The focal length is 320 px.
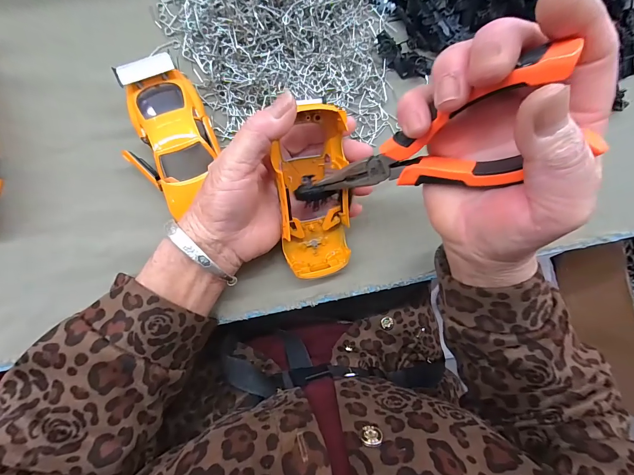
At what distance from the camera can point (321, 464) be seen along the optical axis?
0.178 meters

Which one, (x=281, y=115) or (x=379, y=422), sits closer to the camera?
(x=281, y=115)

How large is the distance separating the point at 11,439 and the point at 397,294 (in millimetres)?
356

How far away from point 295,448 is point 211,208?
0.153m

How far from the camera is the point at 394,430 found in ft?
0.677

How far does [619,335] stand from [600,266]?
0.136 metres

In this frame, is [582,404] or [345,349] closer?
[582,404]

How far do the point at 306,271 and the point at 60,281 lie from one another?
19.8 cm

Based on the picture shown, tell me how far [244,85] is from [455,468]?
0.999ft

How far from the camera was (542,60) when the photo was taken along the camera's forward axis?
0.130 meters

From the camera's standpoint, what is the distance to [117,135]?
0.914 ft

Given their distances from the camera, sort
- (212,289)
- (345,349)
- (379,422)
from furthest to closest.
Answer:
(345,349), (212,289), (379,422)

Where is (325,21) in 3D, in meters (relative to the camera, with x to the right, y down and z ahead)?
(0.008, -0.185, 0.276)

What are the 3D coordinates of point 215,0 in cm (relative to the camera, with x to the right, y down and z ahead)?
(-8.1, -19.0, 25.9)

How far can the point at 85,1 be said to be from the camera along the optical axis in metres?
0.265

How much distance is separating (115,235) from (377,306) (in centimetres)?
29.3

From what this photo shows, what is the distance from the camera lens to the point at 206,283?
230 millimetres

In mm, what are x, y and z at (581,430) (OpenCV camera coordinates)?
(183, 134, 224)

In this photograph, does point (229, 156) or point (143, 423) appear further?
point (143, 423)

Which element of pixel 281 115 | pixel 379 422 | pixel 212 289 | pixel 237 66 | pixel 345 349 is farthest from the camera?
pixel 345 349

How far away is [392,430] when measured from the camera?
20.7cm

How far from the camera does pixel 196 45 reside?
271mm

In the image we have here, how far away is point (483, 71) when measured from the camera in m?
0.133
